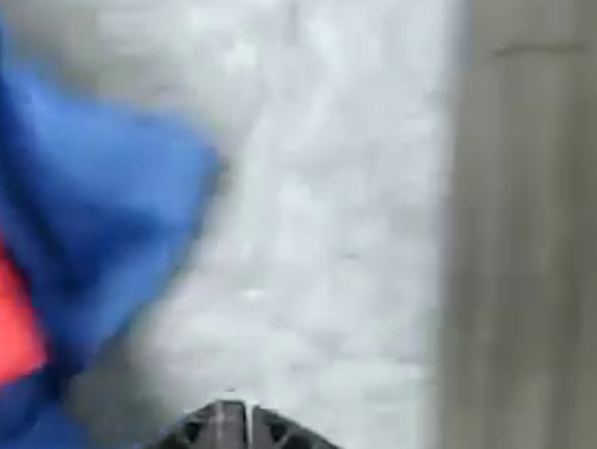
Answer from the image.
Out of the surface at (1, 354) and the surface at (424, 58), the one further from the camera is the surface at (424, 58).
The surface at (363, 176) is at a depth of 19.2 cm.
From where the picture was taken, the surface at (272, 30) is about 19.5 cm away.
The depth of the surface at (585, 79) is 19.1 cm.
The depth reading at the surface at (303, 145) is 19.3 cm.
